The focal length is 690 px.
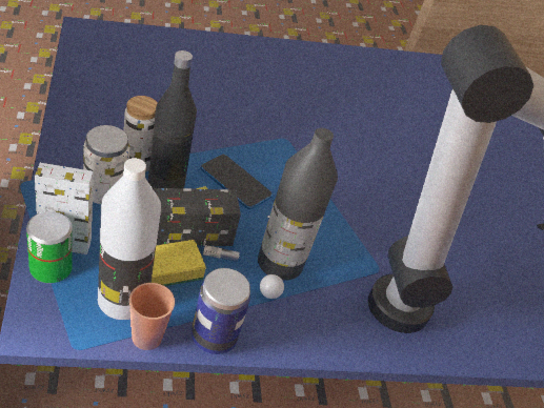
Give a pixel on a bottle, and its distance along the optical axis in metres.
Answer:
(174, 128), 1.245 metres

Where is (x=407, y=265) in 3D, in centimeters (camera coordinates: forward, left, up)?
(117.1, -22.4, -10.3)

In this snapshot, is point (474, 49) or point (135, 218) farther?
point (135, 218)

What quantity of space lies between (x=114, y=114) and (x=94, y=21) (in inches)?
15.14

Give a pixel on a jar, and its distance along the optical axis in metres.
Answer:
[220, 310], 1.040 metres

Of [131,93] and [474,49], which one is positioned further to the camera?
[131,93]

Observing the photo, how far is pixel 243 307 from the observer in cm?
105.4

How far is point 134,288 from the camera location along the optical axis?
1.08 m

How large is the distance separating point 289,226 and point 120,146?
1.119ft

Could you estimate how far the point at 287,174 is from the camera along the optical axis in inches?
44.17

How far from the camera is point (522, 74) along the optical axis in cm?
87.1

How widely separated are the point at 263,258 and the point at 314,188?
8.28 inches

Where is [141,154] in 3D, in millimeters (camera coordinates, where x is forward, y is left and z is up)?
(1347, 258, 100)

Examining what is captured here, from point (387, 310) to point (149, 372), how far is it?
2.765 ft

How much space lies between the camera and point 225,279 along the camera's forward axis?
1.06 meters

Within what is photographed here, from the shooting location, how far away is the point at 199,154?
147.0cm

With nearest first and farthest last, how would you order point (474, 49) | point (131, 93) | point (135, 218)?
point (474, 49) → point (135, 218) → point (131, 93)

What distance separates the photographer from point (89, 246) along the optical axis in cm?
122.6

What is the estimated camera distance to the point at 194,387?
1.82m

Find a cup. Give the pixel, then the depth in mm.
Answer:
[149, 306], 1101 mm
